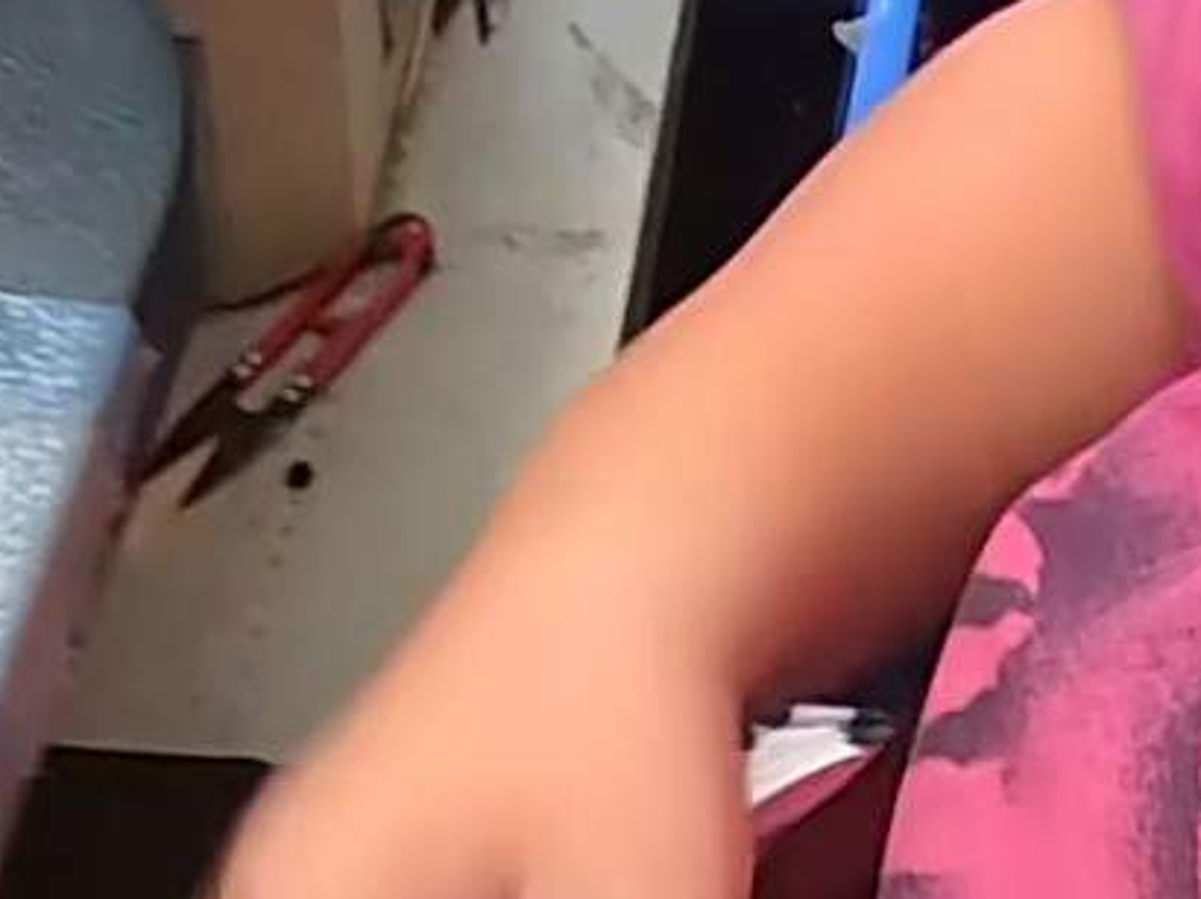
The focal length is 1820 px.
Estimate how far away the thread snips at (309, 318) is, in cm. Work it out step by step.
Endpoints: (434, 230), (182, 502)
Real span ≈ 9.6 cm
Apparent span = √((434 - 182)² + (502 - 230)²) = 371 px
Depth = focal length · real span / apparent span = 1820 · 9.6 / 371 = 47.1 cm
